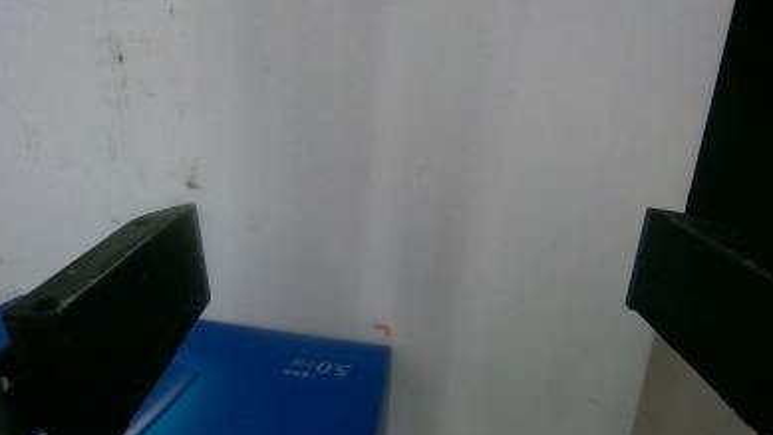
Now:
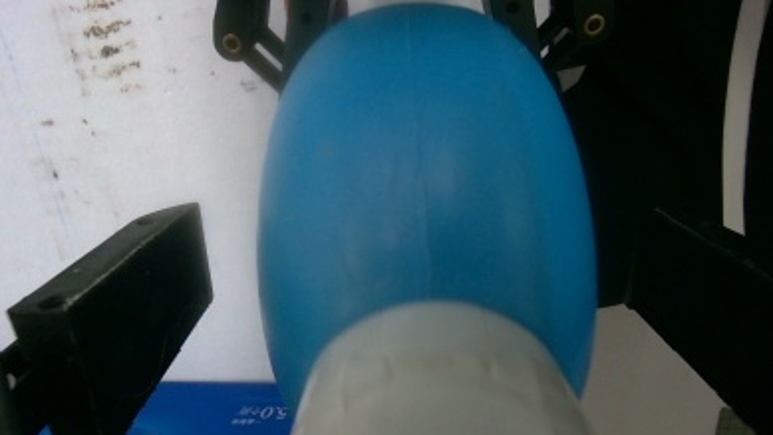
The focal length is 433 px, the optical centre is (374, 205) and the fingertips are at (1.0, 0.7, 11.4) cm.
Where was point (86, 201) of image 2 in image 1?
[150, 94]
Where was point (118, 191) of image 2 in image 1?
[188, 85]
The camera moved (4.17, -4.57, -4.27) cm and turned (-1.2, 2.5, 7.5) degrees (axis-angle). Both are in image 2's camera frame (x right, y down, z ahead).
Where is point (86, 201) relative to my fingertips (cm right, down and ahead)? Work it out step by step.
Match in image 1: (150, 94)
Lens distortion: small
Without the rotation = (150, 94) rotated by (1.2, -2.5, -7.5) degrees = (111, 114)
Disparity in y = 114 − 201 = -87 px
Pixels from centre = 114 − 205 = -91 px
Depth = (focal length × move down − pixels from centre × move ahead) ÷ disparity = (433 × (-4.57) − (-91) × (-4.27)) ÷ (-87) = (-1978.81 − 388.57) ÷ (-87) = -2367.38 ÷ (-87) = 27.2 cm
Right of the camera ≈ -18.3 cm
Down from the camera ≈ -0.2 cm
Offset = (right, down, depth) − fingertips = (-18.3, -0.2, 27.2) − (1.0, 0.7, 11.4) = (-19.3, -0.9, 15.8) cm
Would closing now pinch that exact spot? no
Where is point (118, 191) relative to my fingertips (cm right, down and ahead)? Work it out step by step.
Match in image 1: (188, 85)
Lens distortion: small
Without the rotation = (188, 85) rotated by (1.2, -2.5, -7.5) degrees = (149, 100)
Disparity in y = 100 − 191 = -91 px
Pixels from centre = 100 − 205 = -105 px
Depth = (focal length × move down − pixels from centre × move ahead) ÷ disparity = (433 × (-4.57) − (-105) × (-4.27)) ÷ (-91) = (-1978.81 − 448.35) ÷ (-91) = -2427.16 ÷ (-91) = 26.7 cm
Right of the camera = (x − centre x) × depth ÷ focal length = (118 − 374) × 26.7 ÷ 433 = -15.8 cm
Down from the camera = (y − centre y) × depth ÷ focal length = (191 − 205) × 26.7 ÷ 433 = -0.9 cm
Offset = (right, down, depth) − fingertips = (-15.8, -0.9, 26.7) − (1.0, 0.7, 11.4) = (-16.8, -1.6, 15.3) cm
Would closing now pinch that exact spot? no
